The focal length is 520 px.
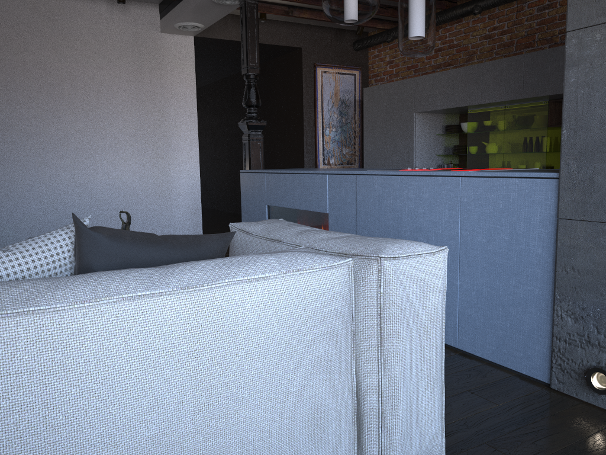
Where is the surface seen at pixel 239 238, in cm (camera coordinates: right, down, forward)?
(-26, 3, 212)

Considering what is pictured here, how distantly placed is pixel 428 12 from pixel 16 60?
4515mm

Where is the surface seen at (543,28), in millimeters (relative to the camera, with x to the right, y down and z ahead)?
(2387, -2010, 5207)

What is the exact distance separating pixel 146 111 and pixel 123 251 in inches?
203

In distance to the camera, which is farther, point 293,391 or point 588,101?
point 588,101

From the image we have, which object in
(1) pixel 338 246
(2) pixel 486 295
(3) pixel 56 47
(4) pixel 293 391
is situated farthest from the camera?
(3) pixel 56 47

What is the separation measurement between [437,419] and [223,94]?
8720 mm

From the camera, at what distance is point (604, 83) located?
69.9 inches

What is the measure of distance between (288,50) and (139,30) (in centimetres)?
209

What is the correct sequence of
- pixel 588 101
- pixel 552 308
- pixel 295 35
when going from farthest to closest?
pixel 295 35, pixel 552 308, pixel 588 101

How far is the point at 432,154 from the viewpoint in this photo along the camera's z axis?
6.07m

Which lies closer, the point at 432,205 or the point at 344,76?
the point at 432,205

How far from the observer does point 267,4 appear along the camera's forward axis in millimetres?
6018

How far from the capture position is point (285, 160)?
770 centimetres

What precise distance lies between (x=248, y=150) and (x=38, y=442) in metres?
3.89

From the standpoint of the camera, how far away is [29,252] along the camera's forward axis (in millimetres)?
1295

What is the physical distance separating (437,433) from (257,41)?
3920mm

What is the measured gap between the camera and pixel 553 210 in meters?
1.99

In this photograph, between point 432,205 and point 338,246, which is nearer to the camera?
point 338,246

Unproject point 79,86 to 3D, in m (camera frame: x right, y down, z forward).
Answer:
(-2.43, -1.57, 5.71)

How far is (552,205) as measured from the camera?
1.99 meters

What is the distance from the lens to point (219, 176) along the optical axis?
1001 cm

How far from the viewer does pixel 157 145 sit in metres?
6.20
